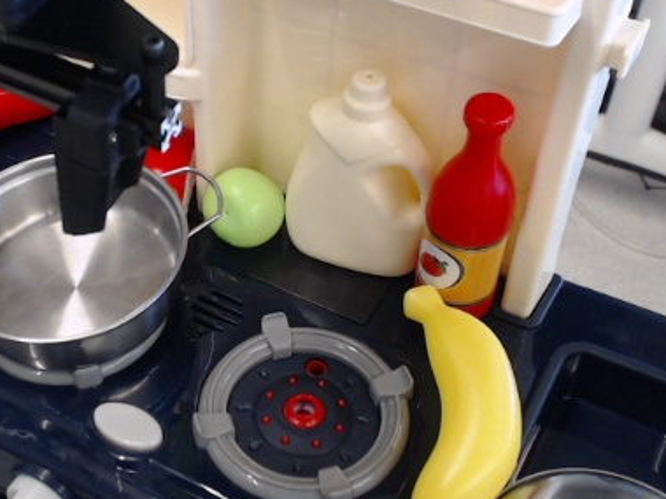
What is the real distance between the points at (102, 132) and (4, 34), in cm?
3.2
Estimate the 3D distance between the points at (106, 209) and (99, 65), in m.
0.041
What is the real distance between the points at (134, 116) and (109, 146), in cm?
1.0
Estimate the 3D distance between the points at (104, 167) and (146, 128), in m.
0.015
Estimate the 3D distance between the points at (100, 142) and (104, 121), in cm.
0.7
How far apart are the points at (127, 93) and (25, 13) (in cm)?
3.0
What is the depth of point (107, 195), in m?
0.278
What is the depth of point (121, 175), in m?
0.301
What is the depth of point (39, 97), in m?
0.273
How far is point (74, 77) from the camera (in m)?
0.269
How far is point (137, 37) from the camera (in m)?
0.252
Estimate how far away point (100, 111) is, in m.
0.256
